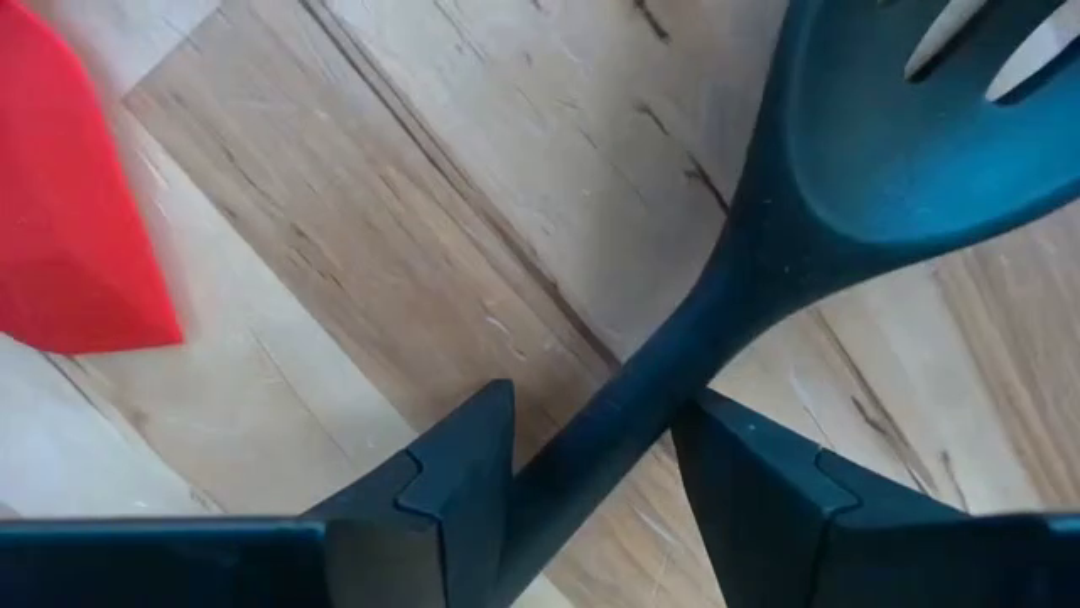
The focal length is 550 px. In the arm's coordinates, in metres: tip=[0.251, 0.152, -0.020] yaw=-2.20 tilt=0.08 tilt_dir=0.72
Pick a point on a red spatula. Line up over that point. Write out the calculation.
Red spatula: pixel (85, 296)
Going straight down, the gripper lands at: (603, 397)
Error right in the picture ≈ -0.088 m
Error up in the picture ≈ 0.025 m
Picture right, in the arm's axes = (cos(yaw), sin(yaw)) = (cos(-2.20), sin(-2.20)) = (-0.589, -0.808)
Picture up, in the arm's axes = (-sin(yaw), cos(yaw)) = (0.808, -0.589)
Move = error right · picture right + error up · picture up = -0.088 · (-0.589, -0.808) + 0.025 · (0.808, -0.589) = (0.072, 0.056) m
Goal = tip + move = (0.251, 0.152) + (0.072, 0.056) = (0.323, 0.208) m
Distance to move = √(0.072² + 0.056²) = 0.091 m
Lined up before the move (within 0.02 m)? 0.091 ≥ 0.02, so no
